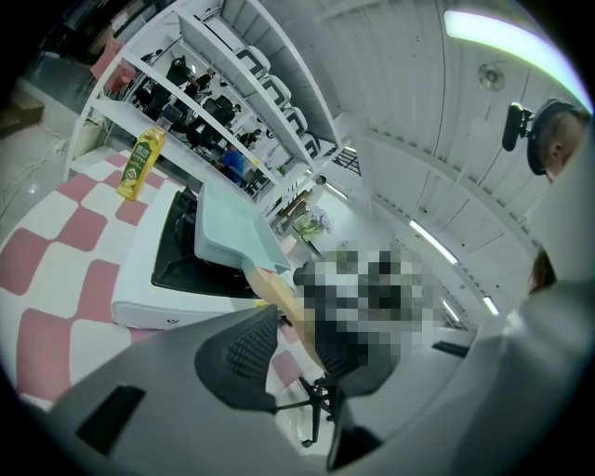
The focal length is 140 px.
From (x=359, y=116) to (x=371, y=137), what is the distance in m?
0.40

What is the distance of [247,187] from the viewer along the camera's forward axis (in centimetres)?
204.1

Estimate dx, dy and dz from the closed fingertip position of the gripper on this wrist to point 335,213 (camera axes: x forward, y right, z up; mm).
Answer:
(4762, 1365, 923)

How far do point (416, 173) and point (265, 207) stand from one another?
254.6cm

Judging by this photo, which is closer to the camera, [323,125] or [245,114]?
[323,125]

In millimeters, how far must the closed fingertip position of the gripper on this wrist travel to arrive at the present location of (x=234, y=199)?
271

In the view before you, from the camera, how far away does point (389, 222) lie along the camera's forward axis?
3.92 metres

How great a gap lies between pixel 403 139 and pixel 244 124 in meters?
6.04

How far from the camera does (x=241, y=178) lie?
189.3 centimetres

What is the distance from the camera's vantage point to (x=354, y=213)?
4521 millimetres

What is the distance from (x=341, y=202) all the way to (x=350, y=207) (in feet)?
1.36

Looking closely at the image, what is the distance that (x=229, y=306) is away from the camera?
0.17m

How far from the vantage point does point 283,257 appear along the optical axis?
25.3cm

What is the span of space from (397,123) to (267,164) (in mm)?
3403

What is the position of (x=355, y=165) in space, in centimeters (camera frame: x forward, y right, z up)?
(422.4, 198.2, 242.0)

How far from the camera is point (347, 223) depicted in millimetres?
4586

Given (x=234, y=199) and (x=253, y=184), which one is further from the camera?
(x=253, y=184)

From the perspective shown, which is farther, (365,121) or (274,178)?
(365,121)

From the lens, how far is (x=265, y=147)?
401.2cm

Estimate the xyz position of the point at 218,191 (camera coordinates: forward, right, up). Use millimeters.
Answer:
(259, -159, 94)

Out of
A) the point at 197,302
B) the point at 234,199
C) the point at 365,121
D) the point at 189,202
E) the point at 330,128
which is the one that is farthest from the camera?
the point at 365,121

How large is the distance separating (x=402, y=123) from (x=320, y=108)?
1334mm

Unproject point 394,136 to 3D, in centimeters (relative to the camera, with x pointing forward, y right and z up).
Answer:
(165.7, 154.4, 160.4)

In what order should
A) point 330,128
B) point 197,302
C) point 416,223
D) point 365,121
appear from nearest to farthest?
point 197,302 < point 330,128 < point 365,121 < point 416,223

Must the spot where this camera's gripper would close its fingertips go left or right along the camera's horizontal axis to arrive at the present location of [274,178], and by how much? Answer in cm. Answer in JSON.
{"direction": "left", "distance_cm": 22.4}

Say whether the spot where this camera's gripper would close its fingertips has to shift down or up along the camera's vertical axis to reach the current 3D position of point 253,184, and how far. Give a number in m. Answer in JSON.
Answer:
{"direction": "up", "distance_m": 0.857}

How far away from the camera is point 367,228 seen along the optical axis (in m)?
4.23
